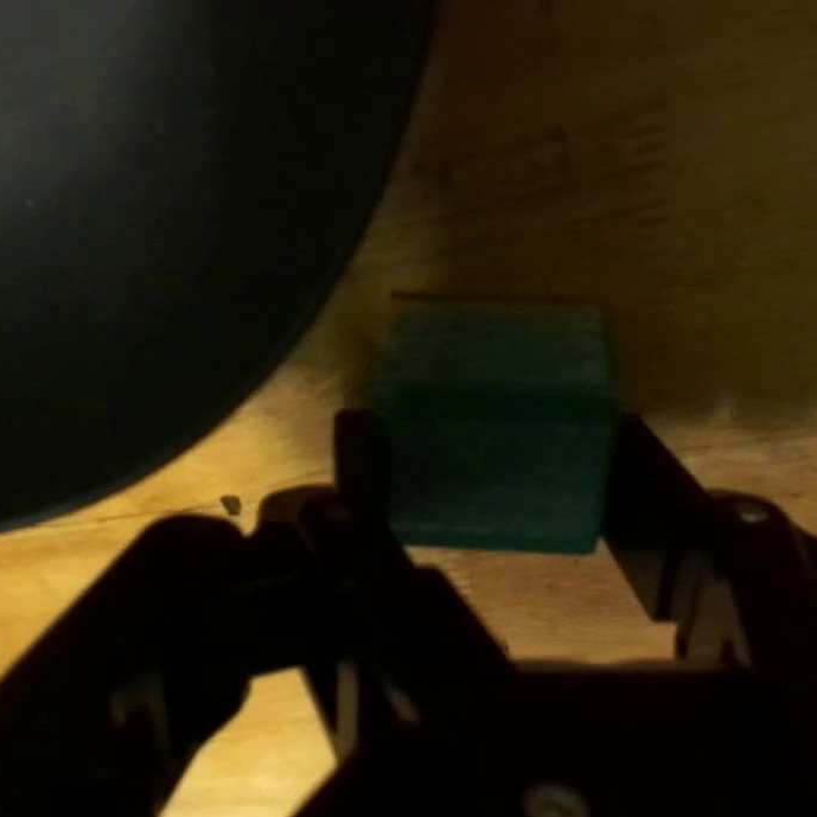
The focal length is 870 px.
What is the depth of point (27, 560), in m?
0.222
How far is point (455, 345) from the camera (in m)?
0.152
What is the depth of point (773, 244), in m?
0.147
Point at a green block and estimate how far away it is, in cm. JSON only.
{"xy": [495, 395], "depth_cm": 14.1}
